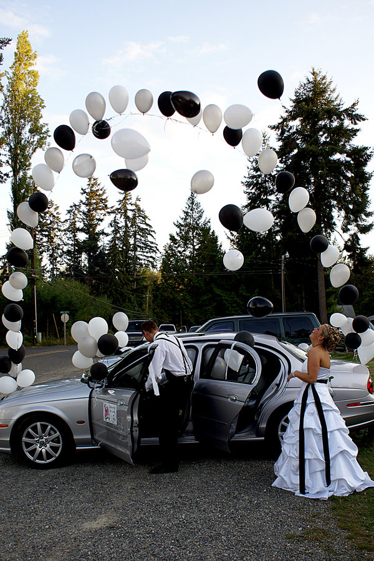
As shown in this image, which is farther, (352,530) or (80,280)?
(80,280)

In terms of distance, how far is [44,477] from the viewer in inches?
188

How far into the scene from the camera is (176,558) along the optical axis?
304 centimetres

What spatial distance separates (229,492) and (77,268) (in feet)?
198

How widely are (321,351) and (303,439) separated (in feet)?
2.97

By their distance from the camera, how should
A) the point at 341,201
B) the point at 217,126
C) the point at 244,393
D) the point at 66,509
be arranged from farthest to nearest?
the point at 341,201 > the point at 217,126 > the point at 244,393 > the point at 66,509

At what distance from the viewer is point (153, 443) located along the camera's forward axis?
5039 mm

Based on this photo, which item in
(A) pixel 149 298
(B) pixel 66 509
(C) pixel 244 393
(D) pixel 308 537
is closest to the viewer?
(D) pixel 308 537

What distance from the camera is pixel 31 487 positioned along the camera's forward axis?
14.7 ft

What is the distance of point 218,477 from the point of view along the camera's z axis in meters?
4.66

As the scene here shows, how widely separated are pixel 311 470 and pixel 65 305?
37.8 meters

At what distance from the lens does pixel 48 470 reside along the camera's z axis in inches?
197

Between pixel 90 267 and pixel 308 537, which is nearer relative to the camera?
pixel 308 537

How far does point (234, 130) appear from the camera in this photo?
6840 mm

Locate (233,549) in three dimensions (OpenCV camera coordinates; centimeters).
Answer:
(34, 197, 312)

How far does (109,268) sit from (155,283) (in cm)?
742

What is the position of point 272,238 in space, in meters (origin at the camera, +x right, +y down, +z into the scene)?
(8.16, -4.04, 40.84)

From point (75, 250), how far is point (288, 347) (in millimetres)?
59411

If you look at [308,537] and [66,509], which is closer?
[308,537]

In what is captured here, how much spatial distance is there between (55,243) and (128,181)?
58.6 meters

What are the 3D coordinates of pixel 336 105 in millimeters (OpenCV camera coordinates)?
(10682, -12555, 30469)

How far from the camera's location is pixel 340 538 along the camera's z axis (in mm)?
3256

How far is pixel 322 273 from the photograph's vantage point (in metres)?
28.4
